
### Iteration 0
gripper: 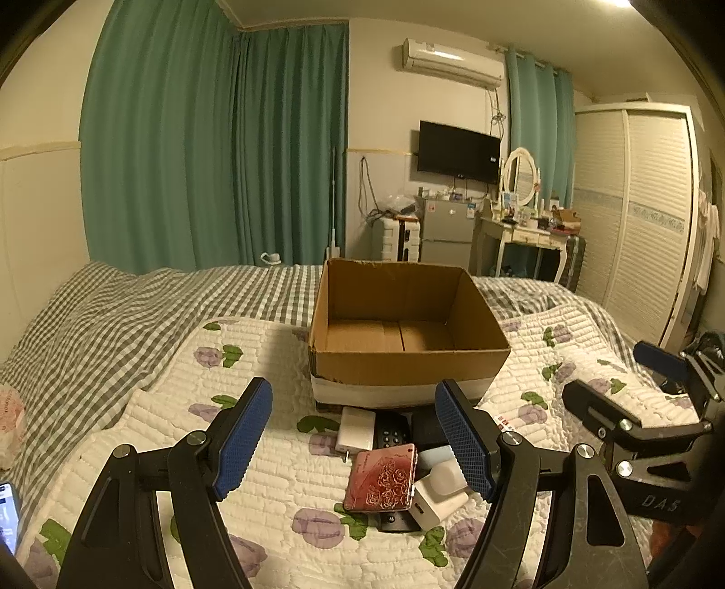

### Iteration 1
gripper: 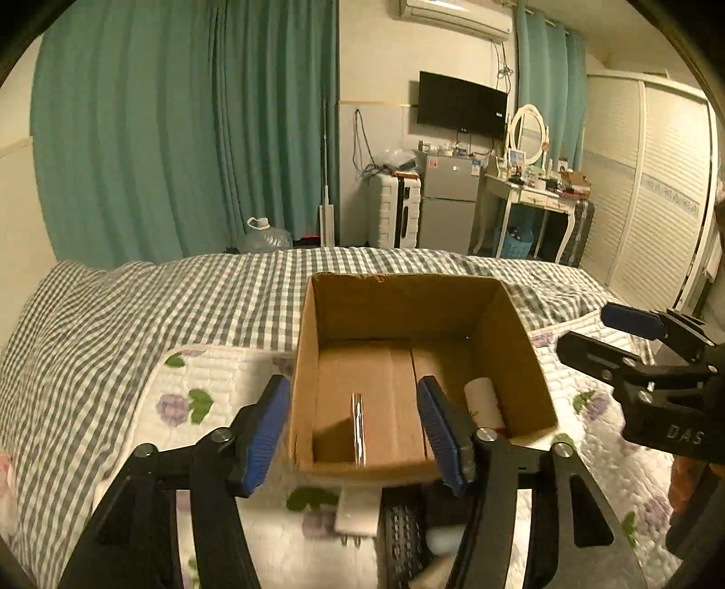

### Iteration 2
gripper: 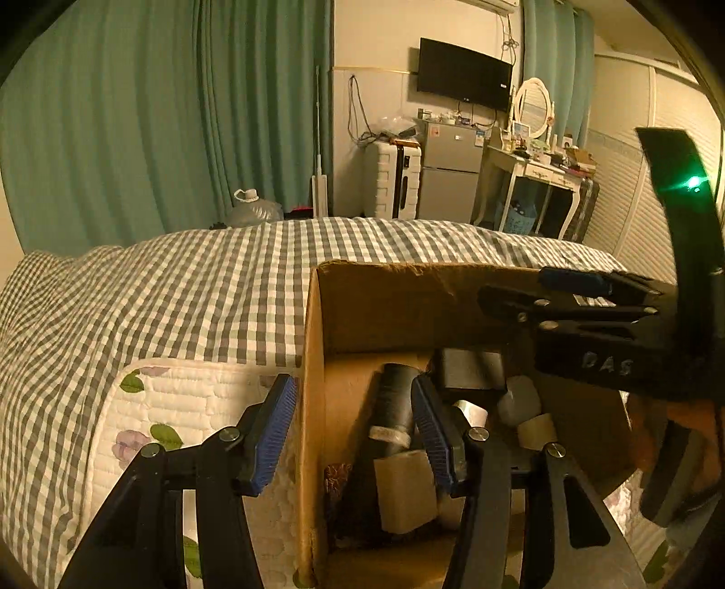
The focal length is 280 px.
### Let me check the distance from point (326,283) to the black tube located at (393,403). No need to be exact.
0.10 m

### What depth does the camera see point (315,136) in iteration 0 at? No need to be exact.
1.90 m

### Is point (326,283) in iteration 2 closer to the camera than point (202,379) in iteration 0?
Yep

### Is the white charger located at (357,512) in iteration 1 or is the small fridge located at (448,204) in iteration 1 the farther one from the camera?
The small fridge

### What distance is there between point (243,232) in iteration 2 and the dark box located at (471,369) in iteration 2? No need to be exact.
0.36 m

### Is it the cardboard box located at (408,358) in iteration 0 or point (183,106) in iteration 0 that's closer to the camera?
The cardboard box located at (408,358) in iteration 0

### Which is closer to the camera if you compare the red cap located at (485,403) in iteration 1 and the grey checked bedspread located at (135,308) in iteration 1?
The red cap

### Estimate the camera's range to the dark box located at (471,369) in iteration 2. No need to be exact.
0.21 m

